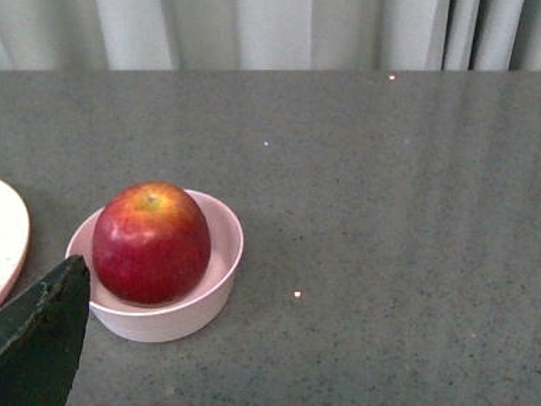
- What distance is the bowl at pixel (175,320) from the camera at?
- 13.9 inches.
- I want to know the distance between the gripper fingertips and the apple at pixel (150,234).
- 10.2 inches.
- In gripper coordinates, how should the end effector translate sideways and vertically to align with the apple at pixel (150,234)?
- Left: 3.3 inches; down: 5.8 inches.
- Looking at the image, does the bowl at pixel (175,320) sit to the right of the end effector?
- No.
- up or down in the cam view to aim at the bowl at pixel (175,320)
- Down.
